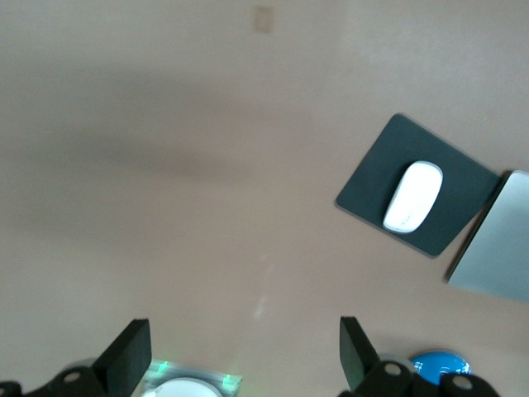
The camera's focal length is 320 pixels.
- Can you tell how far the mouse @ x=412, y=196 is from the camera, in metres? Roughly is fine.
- It's roughly 0.46 metres from the lens.
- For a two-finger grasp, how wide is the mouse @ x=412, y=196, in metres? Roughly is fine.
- Around 0.06 metres across.
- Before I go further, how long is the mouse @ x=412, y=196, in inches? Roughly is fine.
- My estimate is 4 inches.
